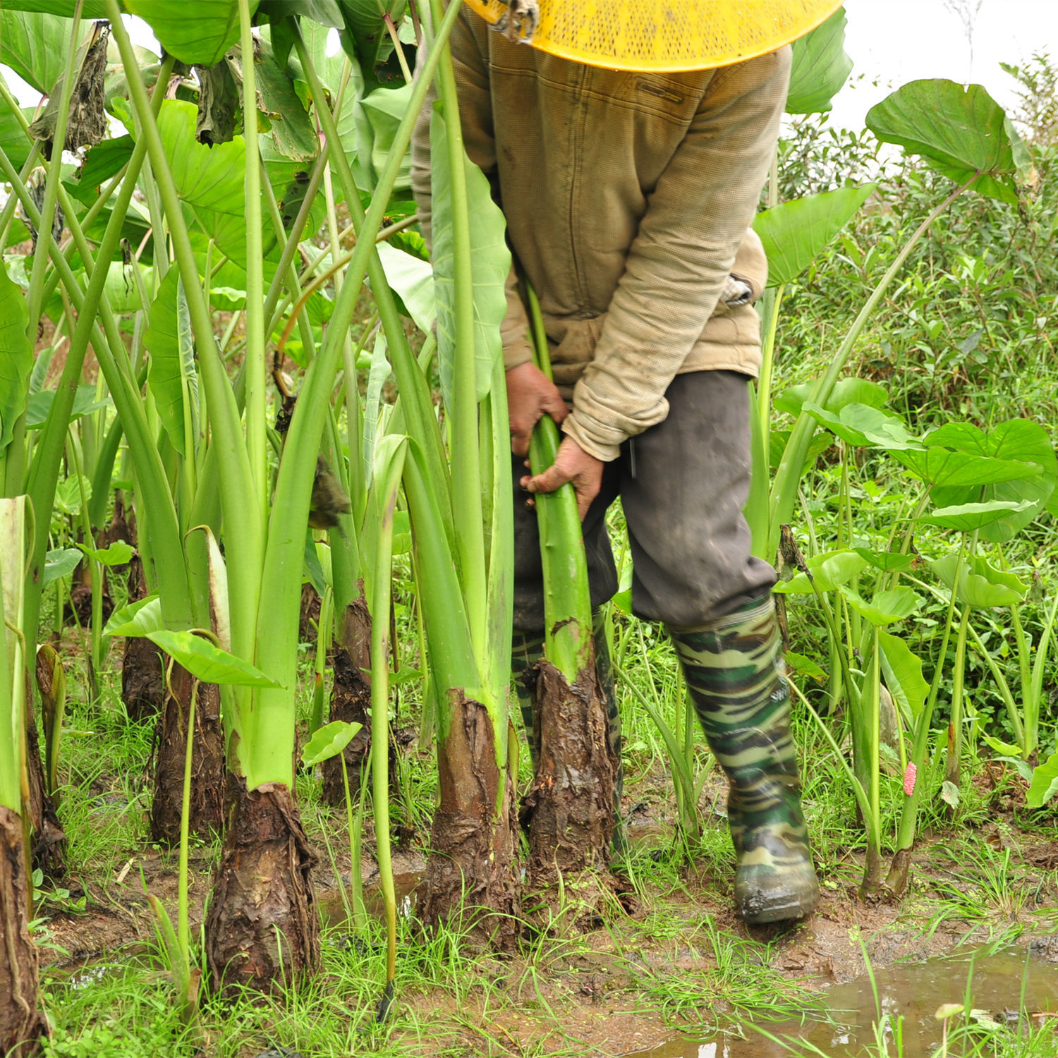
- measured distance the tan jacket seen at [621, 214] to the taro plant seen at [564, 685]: 0.58 m
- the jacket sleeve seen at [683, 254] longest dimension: 0.54 m
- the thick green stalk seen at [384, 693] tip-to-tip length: 0.58 m
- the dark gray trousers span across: 0.35 m
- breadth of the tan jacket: 0.44 m
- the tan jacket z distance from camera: 1.96 m
